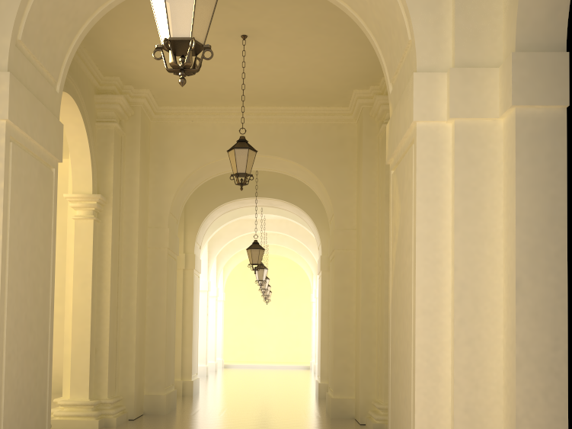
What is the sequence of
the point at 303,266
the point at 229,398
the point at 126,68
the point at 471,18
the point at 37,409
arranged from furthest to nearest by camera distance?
the point at 303,266
the point at 229,398
the point at 126,68
the point at 37,409
the point at 471,18

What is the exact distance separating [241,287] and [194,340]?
71.9 feet

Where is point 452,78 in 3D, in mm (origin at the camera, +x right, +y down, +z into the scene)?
(1396, -1125, 5914)

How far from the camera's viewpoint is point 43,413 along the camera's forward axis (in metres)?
6.60

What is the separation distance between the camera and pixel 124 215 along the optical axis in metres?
13.4

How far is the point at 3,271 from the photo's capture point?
5.77 m

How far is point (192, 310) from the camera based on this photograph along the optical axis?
60.8ft

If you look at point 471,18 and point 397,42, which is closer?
point 471,18

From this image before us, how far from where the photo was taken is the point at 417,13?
616 cm

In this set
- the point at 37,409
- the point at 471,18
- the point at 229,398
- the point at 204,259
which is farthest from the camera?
the point at 204,259

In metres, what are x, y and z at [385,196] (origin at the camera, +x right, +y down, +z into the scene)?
(1.86, -0.31, 12.75)

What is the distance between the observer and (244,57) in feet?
40.0

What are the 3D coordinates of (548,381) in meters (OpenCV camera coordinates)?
(2.06, 1.31, 5.20)

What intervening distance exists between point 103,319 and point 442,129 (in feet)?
27.4

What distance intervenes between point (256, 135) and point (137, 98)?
2638mm

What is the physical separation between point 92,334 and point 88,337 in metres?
0.14

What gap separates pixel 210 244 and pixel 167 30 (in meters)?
23.9

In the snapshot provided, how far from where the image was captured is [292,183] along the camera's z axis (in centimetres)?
1921

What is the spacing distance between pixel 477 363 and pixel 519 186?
148 centimetres

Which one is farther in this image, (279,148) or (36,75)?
(279,148)

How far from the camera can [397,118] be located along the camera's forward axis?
22.2 ft

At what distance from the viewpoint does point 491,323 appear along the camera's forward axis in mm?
5577

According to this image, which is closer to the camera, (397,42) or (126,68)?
(397,42)
